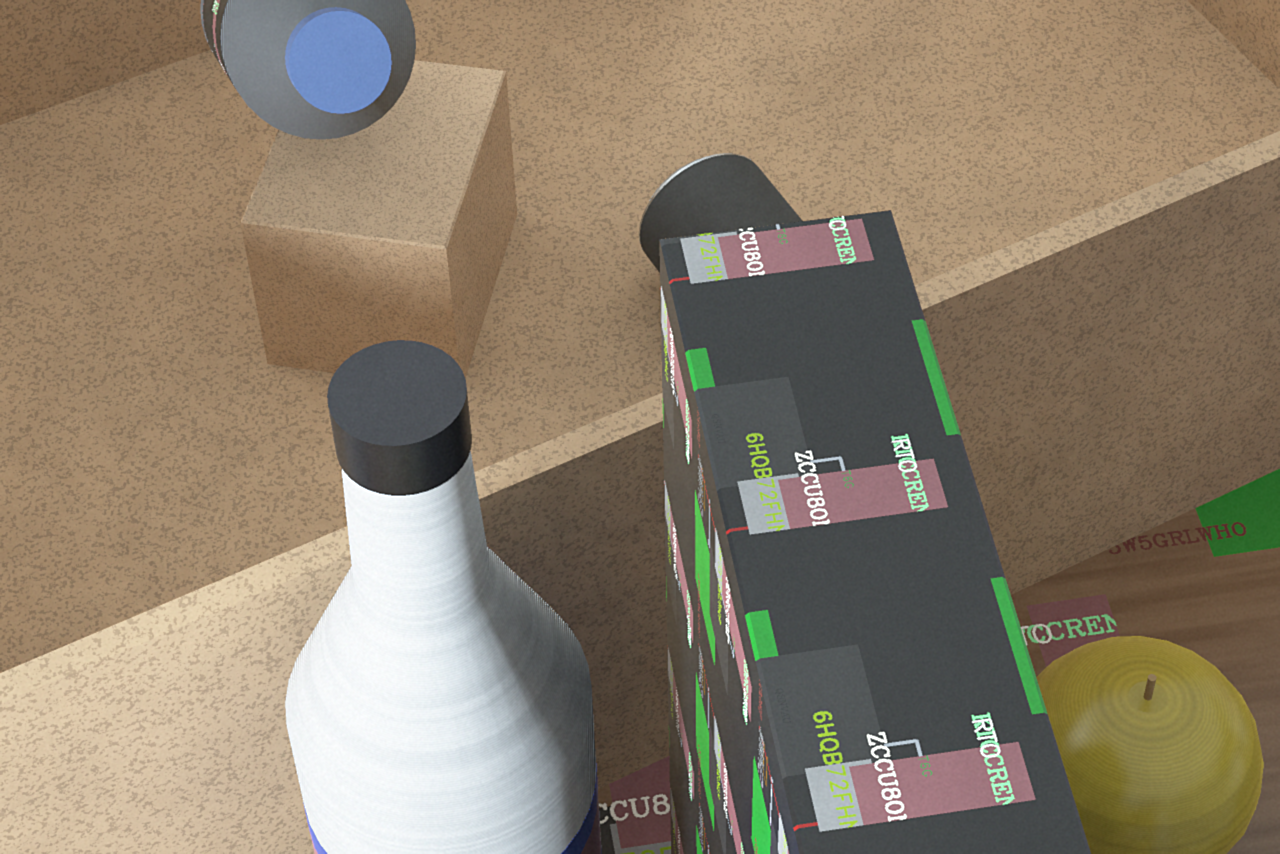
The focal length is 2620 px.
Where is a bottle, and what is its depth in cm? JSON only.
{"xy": [314, 59], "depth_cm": 76.7}
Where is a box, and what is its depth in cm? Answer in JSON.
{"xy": [386, 225], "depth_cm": 90.6}
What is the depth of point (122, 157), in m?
1.039
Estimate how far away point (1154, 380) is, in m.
0.845
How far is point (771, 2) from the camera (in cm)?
109.1
